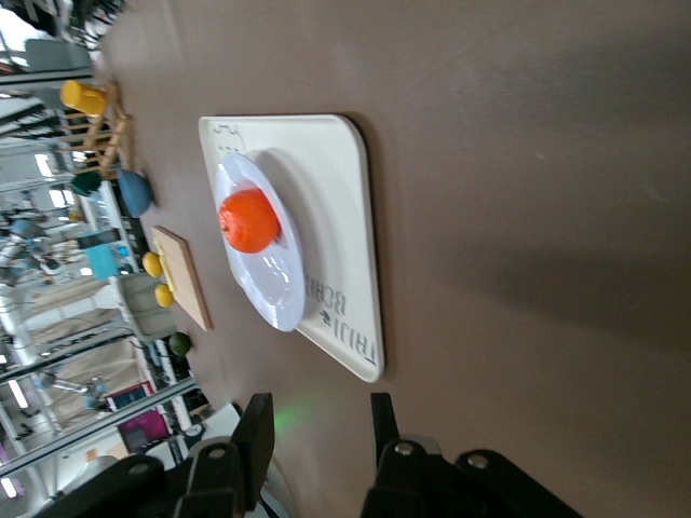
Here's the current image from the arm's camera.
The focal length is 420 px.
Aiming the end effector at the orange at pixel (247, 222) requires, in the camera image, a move up.
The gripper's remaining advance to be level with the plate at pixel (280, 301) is 38 cm.
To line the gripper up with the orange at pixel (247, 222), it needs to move 10 cm left.
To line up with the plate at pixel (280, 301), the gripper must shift left.
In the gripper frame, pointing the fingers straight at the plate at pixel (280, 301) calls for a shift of 7 cm left and 4 cm down.
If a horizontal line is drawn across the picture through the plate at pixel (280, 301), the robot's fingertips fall below it.
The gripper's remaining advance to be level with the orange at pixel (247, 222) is 32 cm.
